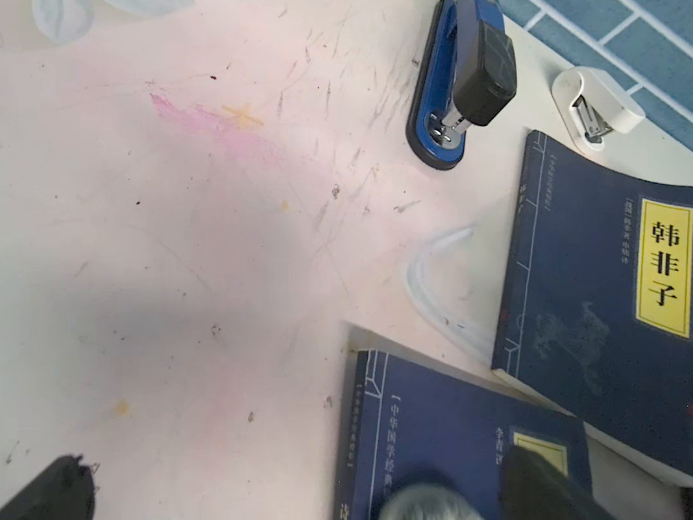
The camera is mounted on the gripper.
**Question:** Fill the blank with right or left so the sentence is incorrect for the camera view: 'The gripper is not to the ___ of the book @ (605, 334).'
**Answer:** left

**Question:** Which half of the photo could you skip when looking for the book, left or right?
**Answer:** left

